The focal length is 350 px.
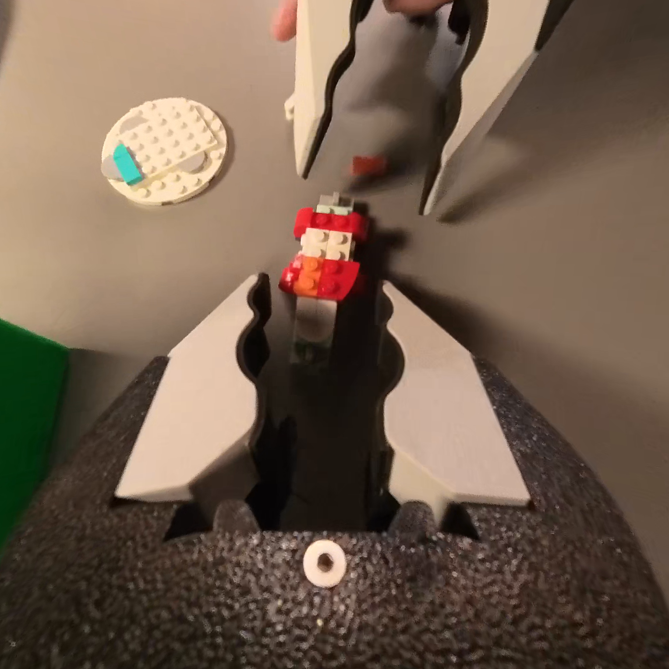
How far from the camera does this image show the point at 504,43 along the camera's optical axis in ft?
0.396

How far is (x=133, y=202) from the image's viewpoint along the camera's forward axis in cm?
16.9

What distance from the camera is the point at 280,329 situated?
15.4 cm

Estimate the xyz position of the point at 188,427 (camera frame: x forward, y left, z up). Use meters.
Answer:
(0.074, 0.031, -0.019)

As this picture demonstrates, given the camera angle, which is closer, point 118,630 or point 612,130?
point 118,630

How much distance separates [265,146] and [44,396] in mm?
150

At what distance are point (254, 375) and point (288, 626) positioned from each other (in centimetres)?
6.6

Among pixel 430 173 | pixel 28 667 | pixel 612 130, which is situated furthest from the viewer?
pixel 612 130

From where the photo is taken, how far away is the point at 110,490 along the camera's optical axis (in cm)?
6.2

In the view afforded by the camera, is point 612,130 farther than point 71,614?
Yes

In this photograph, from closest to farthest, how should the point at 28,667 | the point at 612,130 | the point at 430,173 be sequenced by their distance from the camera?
1. the point at 28,667
2. the point at 430,173
3. the point at 612,130

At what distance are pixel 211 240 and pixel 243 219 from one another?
0.061 feet

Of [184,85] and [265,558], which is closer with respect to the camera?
[265,558]

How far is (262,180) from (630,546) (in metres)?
0.178

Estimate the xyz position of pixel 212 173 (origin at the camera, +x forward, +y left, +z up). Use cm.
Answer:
(16.8, 6.1, 8.0)

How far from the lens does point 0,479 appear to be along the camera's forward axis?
4.65 inches

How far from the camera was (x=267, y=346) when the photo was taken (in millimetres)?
108

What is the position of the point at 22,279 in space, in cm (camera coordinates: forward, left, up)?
(16.0, 14.8, 2.6)

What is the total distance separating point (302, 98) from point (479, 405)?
5.08 inches

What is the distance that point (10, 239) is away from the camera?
16.4 cm

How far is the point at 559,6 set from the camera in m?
0.116

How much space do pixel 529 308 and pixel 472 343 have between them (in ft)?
0.098

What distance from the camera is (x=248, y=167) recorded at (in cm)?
17.3
